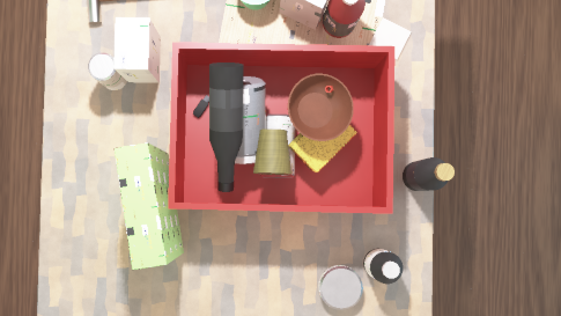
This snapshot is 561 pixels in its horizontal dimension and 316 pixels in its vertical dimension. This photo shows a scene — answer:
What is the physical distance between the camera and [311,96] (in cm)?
143.3

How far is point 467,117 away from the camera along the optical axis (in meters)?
2.294

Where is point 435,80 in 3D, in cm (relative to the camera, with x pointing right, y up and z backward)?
(46.0, 23.1, -229.8)

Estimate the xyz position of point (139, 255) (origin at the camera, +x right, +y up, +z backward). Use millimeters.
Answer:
(-230, -158, -1231)

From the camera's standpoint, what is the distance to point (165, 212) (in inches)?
52.49

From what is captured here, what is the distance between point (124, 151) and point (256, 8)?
45.6cm

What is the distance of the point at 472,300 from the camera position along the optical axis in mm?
2264

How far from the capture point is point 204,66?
153.7 cm

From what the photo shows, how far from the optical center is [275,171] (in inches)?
54.15

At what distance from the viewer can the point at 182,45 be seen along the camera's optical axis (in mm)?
1370

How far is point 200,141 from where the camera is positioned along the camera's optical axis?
1528mm

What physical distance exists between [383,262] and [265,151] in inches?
11.65

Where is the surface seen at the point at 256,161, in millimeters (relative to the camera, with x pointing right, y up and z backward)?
(-45, -6, -1399)

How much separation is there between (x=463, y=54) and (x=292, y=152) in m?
1.020

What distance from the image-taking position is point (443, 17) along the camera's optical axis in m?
2.309
